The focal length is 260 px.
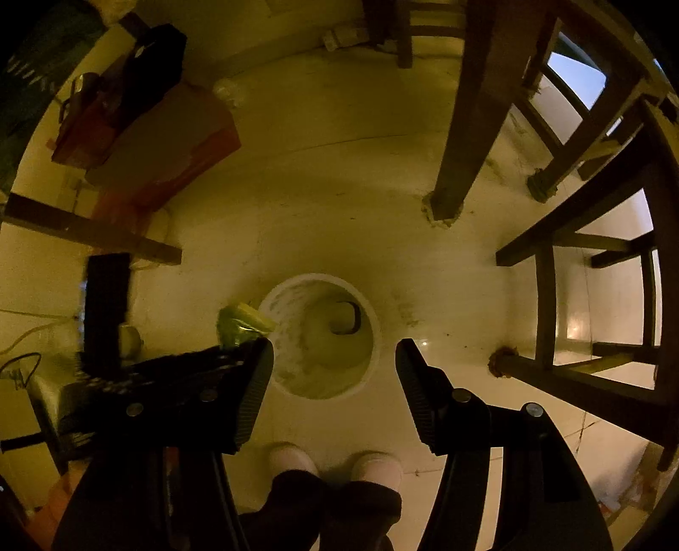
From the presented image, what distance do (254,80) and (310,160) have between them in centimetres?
48.8

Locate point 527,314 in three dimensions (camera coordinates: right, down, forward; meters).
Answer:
(0.414, 0.072, 0.435)

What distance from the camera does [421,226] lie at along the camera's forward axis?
510 mm

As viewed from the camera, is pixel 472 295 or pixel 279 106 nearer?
pixel 472 295

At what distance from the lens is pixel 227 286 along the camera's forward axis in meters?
0.594

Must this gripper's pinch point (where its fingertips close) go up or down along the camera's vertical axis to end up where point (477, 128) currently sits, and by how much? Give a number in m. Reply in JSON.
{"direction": "up", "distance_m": 0.198}

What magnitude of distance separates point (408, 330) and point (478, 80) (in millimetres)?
437

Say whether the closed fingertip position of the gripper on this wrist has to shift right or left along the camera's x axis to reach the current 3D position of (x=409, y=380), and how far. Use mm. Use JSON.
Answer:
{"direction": "right", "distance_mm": 30}

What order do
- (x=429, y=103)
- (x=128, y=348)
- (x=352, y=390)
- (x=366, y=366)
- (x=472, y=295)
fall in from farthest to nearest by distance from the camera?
(x=128, y=348), (x=429, y=103), (x=472, y=295), (x=366, y=366), (x=352, y=390)

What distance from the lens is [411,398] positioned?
93 mm

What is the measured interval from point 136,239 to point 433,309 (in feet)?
2.239

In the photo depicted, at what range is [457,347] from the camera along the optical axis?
0.464m

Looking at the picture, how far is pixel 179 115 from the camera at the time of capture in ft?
1.459

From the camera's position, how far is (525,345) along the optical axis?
1.404ft

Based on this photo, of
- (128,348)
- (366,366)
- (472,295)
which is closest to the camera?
(366,366)

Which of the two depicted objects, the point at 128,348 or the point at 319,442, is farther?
the point at 128,348

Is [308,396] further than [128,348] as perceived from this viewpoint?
No

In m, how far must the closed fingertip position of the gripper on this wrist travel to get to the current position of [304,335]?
0.363

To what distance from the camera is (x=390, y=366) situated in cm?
48.8

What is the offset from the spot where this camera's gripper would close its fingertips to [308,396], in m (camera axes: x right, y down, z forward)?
(-0.033, 0.126, 0.213)

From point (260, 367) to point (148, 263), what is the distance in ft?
2.584

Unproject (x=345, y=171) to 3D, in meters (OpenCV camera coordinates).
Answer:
(0.032, -0.251, 0.564)

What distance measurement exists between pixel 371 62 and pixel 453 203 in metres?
0.584

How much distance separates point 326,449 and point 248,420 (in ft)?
1.711

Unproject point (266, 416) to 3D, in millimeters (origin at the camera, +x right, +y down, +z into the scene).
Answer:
(-150, 314, 530)

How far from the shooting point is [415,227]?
512 mm

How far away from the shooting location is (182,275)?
0.635 m
